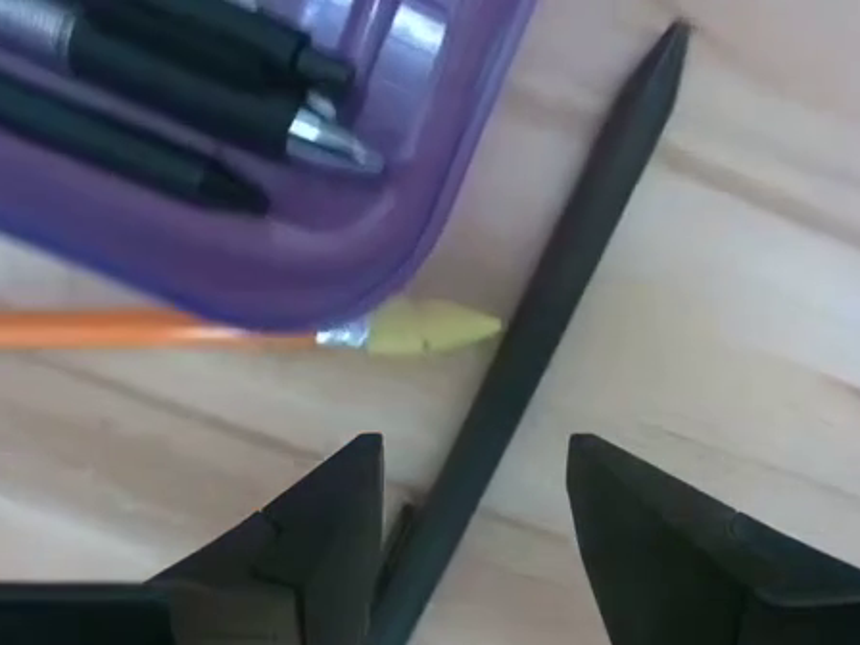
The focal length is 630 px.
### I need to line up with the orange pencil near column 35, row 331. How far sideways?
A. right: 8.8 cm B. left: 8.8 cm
B. left: 8.8 cm

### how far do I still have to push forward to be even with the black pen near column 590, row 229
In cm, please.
1.9 cm

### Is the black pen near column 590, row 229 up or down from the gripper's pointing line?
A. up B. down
A. up

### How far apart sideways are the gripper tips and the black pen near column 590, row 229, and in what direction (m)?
right: 0.020 m

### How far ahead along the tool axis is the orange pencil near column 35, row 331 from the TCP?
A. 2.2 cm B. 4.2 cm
A. 2.2 cm

